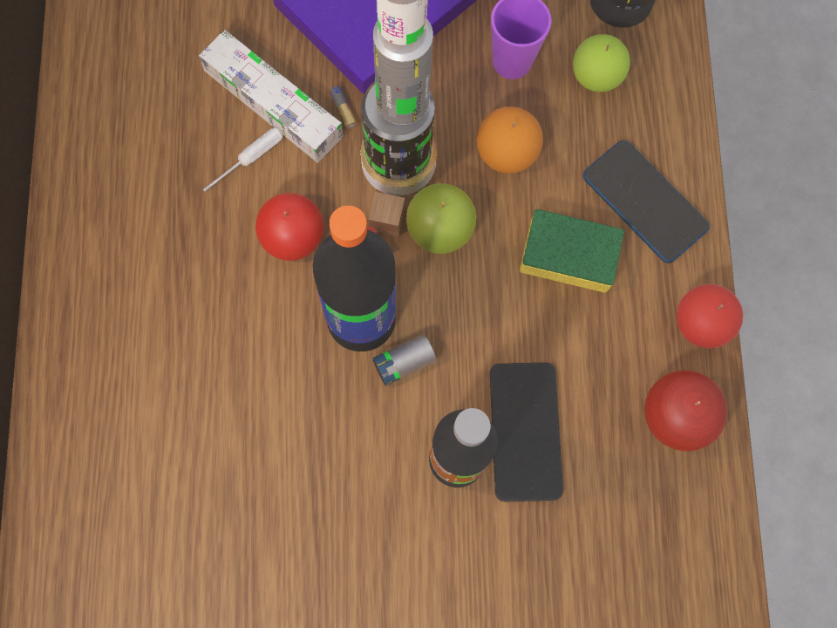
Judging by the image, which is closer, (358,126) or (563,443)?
(563,443)

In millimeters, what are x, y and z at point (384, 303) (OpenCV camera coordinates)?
(-32, -10, 950)

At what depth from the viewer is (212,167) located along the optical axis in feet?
3.770

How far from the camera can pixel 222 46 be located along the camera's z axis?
3.761 ft

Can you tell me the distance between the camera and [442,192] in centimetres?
107.4

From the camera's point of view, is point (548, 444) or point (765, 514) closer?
point (548, 444)

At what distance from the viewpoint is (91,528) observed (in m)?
1.043

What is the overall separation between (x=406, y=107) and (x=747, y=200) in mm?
1037

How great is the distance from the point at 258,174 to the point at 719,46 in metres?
1.109

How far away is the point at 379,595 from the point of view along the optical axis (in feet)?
3.381

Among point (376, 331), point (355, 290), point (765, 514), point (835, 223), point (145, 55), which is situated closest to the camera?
point (355, 290)

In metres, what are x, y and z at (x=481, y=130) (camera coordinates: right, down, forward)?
(0.070, -0.203, 1.112)

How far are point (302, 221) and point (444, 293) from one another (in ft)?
0.579

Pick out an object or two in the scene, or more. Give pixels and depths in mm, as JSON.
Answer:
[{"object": "battery", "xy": [343, 107], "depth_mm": 1156}, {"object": "cup", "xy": [520, 30], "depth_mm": 1166}]

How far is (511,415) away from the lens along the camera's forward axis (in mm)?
1073

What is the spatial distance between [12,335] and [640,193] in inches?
27.86

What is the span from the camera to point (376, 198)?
1107mm

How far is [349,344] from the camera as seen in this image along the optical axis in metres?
1.069
